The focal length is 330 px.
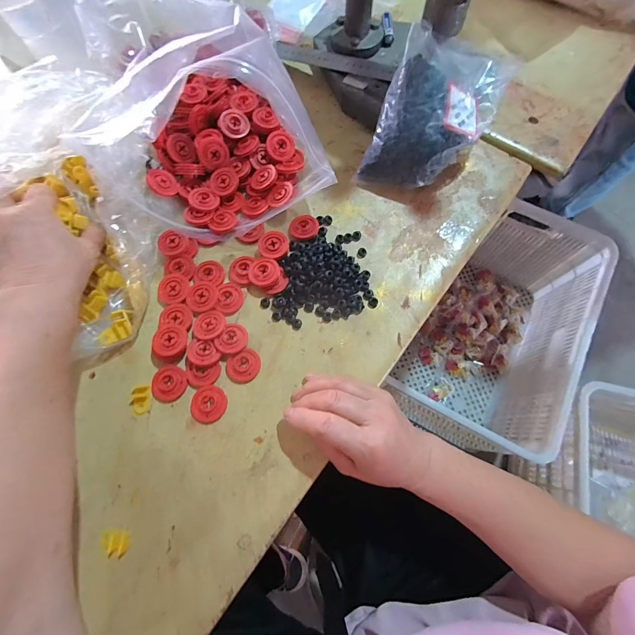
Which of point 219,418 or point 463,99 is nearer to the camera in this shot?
point 219,418

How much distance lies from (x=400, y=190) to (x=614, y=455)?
1.146 metres

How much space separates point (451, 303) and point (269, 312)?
0.902m

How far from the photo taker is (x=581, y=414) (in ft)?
2.398

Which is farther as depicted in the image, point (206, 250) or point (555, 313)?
point (555, 313)

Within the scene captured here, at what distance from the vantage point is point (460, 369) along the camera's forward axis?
1050 mm

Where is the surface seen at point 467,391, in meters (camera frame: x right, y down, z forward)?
(0.470, 0.232, 1.043)

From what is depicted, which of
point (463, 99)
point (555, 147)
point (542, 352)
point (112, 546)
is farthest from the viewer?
point (542, 352)

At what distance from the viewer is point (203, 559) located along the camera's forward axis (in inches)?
10.86

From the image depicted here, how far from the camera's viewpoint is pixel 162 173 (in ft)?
1.204

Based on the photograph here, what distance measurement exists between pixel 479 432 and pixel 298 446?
1.846ft

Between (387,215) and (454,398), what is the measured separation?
2.690 feet

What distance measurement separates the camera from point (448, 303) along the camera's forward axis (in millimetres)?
1106

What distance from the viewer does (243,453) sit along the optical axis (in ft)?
0.988

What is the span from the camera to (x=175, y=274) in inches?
13.87

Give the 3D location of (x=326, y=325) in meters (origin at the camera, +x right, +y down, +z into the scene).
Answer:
(0.009, 0.008, 0.342)

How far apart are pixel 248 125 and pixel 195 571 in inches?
17.62

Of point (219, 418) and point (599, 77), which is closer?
point (219, 418)

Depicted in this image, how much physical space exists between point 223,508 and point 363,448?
0.447 ft

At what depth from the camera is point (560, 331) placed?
889mm

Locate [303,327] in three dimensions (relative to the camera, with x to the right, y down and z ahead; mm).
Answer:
(-15, 11, 341)

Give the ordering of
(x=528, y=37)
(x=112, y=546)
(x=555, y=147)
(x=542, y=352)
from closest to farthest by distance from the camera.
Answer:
1. (x=112, y=546)
2. (x=555, y=147)
3. (x=528, y=37)
4. (x=542, y=352)

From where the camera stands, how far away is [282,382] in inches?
12.70
